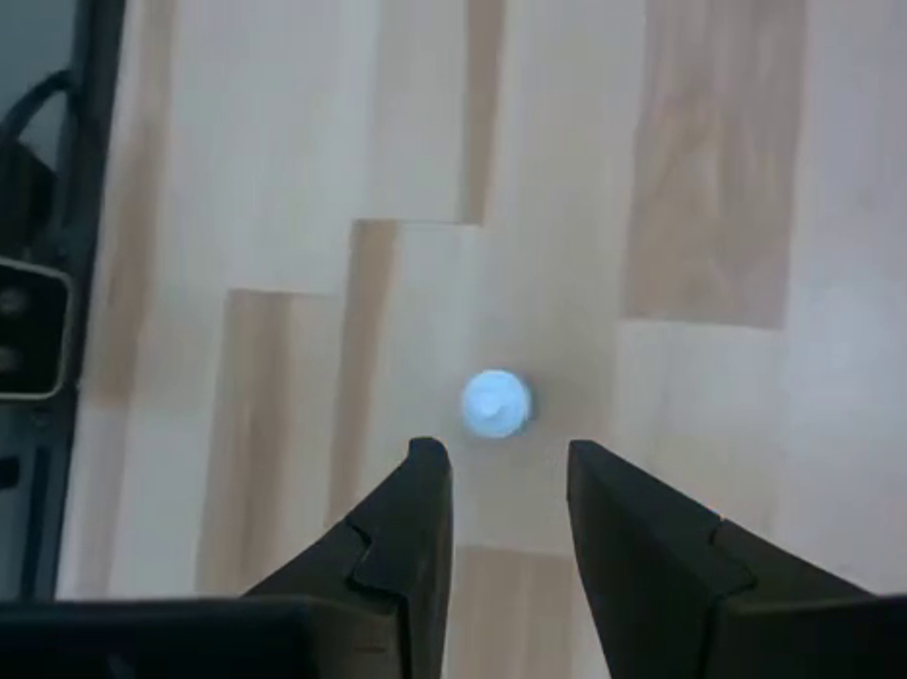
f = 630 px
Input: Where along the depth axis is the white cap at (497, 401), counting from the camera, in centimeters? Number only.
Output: 15
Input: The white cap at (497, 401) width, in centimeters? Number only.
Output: 2
